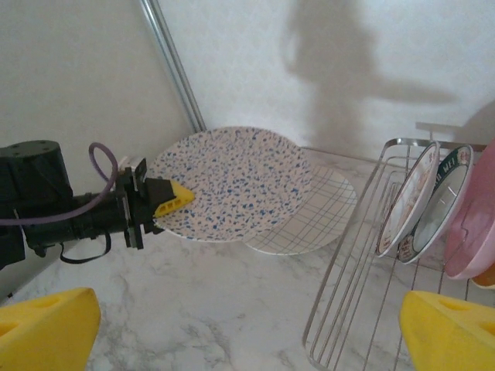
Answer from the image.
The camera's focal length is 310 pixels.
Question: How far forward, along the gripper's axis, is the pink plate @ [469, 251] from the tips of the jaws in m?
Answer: It's 0.208 meters.

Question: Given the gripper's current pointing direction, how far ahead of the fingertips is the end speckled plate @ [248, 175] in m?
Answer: I'd say 0.363 meters.

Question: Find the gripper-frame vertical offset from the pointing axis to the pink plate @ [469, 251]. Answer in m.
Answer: The gripper should go 0.132 meters down.

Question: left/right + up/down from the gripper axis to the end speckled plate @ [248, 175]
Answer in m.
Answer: You'd move 0.003 meters left and 0.106 meters down.

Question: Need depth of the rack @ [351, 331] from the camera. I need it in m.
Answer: About 0.415 meters.

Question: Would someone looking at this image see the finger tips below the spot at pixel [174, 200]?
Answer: Yes.

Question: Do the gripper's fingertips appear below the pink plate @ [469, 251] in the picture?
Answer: Yes.

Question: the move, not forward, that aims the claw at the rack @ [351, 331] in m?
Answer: About 0.140 meters right and 0.281 meters down.

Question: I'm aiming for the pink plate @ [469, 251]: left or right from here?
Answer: Right, no doubt.

